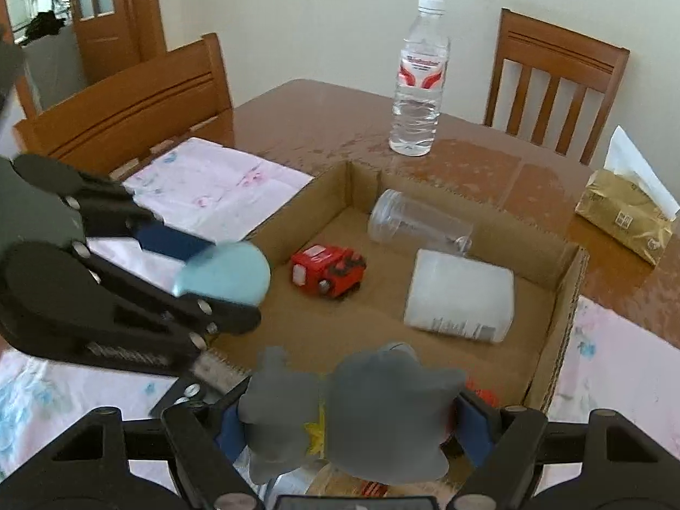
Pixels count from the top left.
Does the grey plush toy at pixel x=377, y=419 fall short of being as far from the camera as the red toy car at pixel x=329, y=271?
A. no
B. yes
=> B
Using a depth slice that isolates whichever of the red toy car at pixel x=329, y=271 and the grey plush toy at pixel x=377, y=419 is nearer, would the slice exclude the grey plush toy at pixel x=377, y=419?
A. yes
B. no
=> B
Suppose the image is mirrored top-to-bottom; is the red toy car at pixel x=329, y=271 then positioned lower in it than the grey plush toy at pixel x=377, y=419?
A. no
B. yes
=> B
